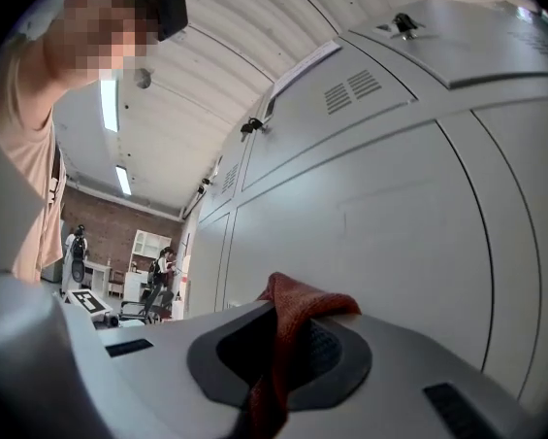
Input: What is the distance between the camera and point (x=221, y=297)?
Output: Approx. 20.3cm.
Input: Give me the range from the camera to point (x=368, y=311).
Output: Approx. 6.6cm.
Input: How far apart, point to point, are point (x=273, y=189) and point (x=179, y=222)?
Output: Approx. 478.7cm.
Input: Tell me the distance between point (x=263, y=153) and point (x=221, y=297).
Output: Approx. 24.0cm.
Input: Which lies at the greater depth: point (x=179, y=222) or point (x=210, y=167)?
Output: Point (x=179, y=222).
